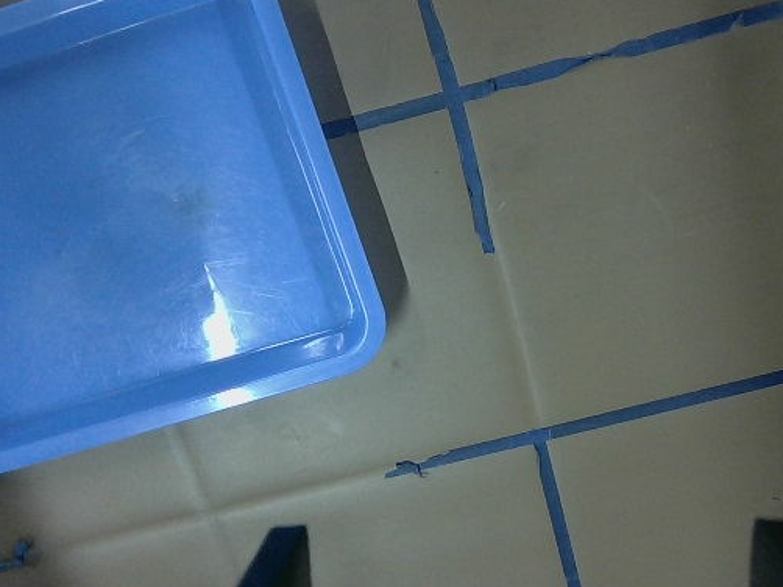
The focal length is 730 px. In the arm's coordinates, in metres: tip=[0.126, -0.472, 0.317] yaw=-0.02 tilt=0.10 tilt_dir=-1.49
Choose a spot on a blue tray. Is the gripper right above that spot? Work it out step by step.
Blue tray: at (169, 269)
Spot straight below the gripper: (486, 261)
Error right in the picture ≈ -0.208 m
Error up in the picture ≈ 0.000 m
Picture right, in the arm's axes = (cos(yaw), sin(yaw)) = (cos(-0.02), sin(-0.02)) = (1.000, -0.020)
Picture up, in the arm's axes = (-sin(yaw), cos(yaw)) = (0.020, 1.000)
Move = error right × picture right + error up × picture up = -0.208 × (1.000, -0.020) + 0.000 × (0.020, 1.000) = (-0.208, 0.004) m
Target = tip + move = (0.126, -0.472) + (-0.208, 0.004) = (-0.082, -0.468) m
Length of the move = √((-0.208)² + 0.004²) = 0.208 m
Lined up (within 0.02 m)? 0.208 ≥ 0.02, so no
